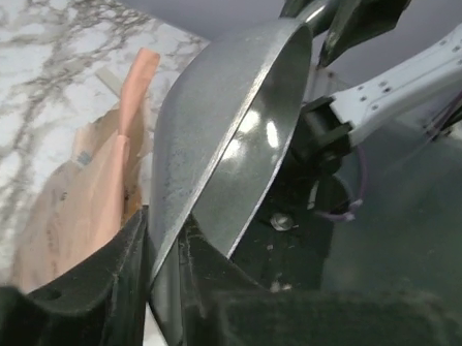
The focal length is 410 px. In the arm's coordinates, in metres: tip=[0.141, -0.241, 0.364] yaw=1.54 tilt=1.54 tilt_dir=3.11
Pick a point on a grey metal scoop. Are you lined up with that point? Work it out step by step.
Grey metal scoop: at (227, 117)
Where the gripper would land if it went straight down: (164, 220)
Gap right in the image: about 0.011 m
Gap up in the image: about 0.009 m
Image right, in the arm's axes = (cos(yaw), sin(yaw)) = (cos(1.54), sin(1.54)) = (0.031, 1.000)
Image up, in the arm's axes = (-sin(yaw), cos(yaw)) = (-1.000, 0.031)
Move = gap right * image right + gap up * image up = 0.011 * (0.031, 1.000) + 0.009 * (-1.000, 0.031) = (-0.009, 0.011) m
Target = tip + move = (0.141, -0.241) + (-0.009, 0.011) = (0.132, -0.230) m
Distance to move = sqrt((-0.009)^2 + 0.011^2) = 0.014 m
Lined up (within 0.02 m)? 0.014 < 0.02, so yes
